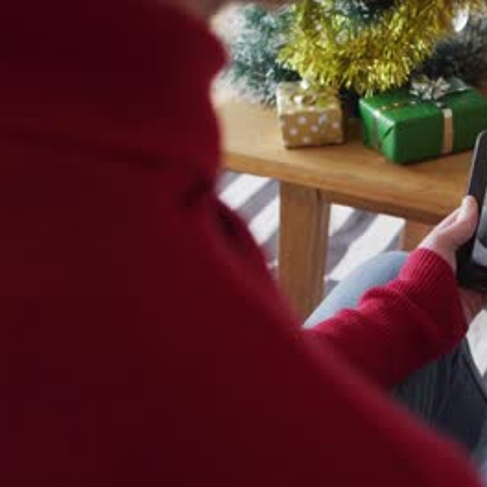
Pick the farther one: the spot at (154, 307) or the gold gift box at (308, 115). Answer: Farther: the gold gift box at (308, 115)
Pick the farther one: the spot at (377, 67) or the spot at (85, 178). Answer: Farther: the spot at (377, 67)
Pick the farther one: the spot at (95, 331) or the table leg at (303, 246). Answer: Farther: the table leg at (303, 246)
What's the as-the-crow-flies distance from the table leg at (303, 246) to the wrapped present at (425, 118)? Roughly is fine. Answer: Around 0.3 metres.
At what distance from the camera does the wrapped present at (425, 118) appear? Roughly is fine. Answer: 2.0 metres from the camera.
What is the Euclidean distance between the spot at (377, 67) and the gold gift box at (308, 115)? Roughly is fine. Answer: Roughly 0.1 metres in a straight line.
